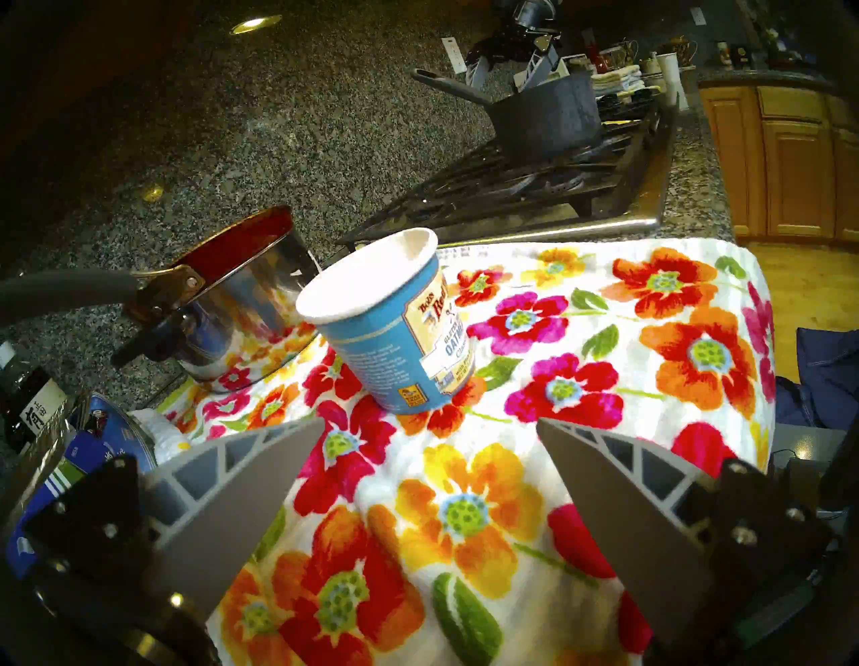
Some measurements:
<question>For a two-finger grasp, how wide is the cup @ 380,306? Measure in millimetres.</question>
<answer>About 69 mm, judging by the image.</answer>
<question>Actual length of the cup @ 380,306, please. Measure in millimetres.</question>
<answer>I'd guess 112 mm.</answer>
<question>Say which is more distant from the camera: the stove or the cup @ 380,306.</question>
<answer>Probably the stove.</answer>
